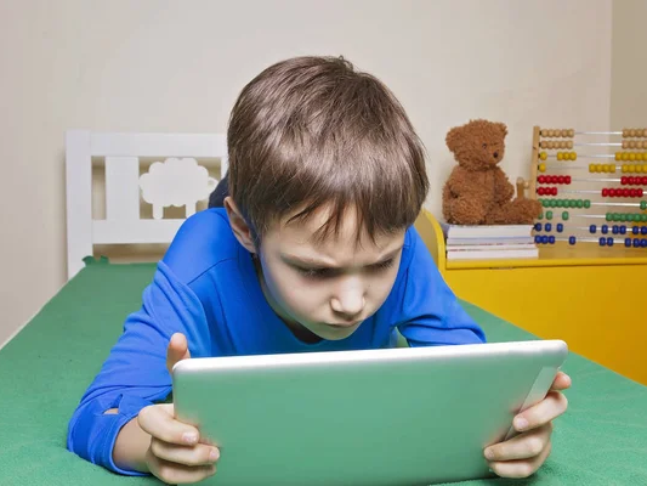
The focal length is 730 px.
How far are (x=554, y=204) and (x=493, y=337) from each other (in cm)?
111

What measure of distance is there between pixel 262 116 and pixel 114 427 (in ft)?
1.17

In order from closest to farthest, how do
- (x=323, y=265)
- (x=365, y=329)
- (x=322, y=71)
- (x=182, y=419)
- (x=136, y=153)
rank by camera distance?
(x=182, y=419) < (x=323, y=265) < (x=322, y=71) < (x=365, y=329) < (x=136, y=153)

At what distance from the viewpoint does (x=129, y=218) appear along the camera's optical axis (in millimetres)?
2200

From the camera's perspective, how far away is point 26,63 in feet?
7.01

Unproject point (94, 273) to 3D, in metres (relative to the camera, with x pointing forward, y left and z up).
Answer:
(1.97, 0.61, -0.08)

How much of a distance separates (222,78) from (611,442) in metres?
1.72

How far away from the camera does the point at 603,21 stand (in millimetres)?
2463

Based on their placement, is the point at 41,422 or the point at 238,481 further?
the point at 41,422

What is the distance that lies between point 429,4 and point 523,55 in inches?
14.3

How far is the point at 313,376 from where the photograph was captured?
537mm

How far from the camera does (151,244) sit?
2303 millimetres

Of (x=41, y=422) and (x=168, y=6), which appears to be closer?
(x=41, y=422)

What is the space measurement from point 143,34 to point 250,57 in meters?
0.32

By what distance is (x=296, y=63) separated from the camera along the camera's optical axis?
0.85 meters

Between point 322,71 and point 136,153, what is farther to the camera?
point 136,153

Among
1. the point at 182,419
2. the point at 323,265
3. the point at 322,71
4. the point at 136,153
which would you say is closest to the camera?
the point at 182,419

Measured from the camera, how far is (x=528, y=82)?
2414mm

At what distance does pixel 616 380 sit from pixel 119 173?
159 cm

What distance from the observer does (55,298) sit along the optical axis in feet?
5.48

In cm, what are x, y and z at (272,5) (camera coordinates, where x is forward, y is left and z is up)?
(225, 16, 73)

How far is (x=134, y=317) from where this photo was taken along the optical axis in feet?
2.78

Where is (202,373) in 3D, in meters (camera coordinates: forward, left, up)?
(0.52, 0.09, -0.09)
